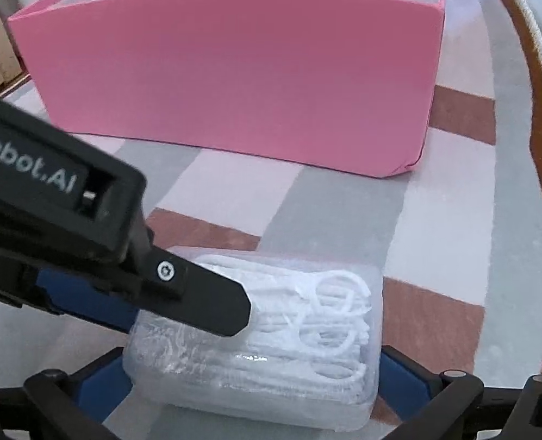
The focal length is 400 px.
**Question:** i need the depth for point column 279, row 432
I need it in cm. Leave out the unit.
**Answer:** 14.4

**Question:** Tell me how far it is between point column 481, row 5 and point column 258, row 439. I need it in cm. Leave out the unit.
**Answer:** 37.4

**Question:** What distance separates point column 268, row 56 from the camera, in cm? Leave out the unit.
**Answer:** 19.5

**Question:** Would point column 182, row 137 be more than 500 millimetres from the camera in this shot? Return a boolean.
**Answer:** false

